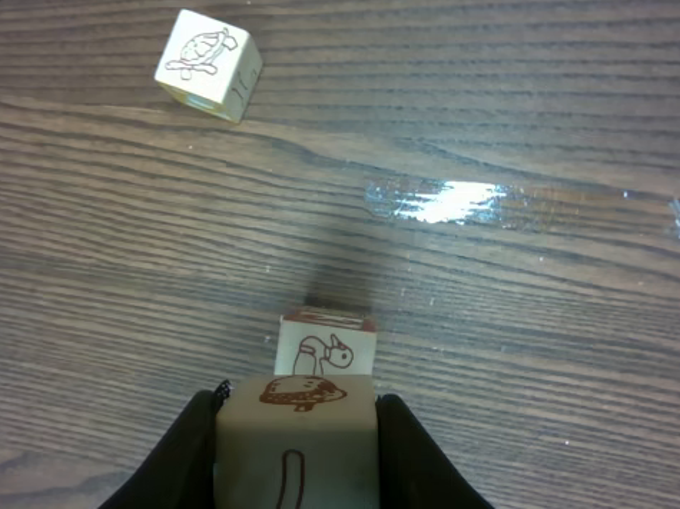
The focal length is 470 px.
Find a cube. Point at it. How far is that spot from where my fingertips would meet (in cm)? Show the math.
Where the fingertips would meet: pixel (312, 420), depth ≈ 9.5 cm
Cube: pixel (297, 422), depth ≈ 7.8 cm
Forward = object depth − fingertip depth = 7.8 − 9.5 = -1.7 cm
Right of the fingertips ≈ -0.3 cm
Down from the fingertips ≈ -0.6 cm
Straight-line distance = √(forward² + right² + down²) = √((-1.7)² + (-0.3)² + (-0.6)²) = 1.8 cm
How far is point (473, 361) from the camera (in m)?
0.196
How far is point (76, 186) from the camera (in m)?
0.215
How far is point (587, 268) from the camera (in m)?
0.193
